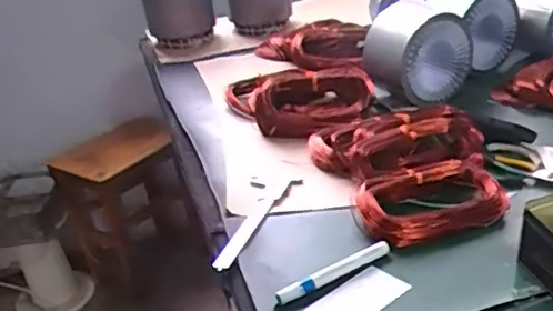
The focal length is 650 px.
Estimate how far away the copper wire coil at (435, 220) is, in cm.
79.0
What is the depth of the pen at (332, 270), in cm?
69.9
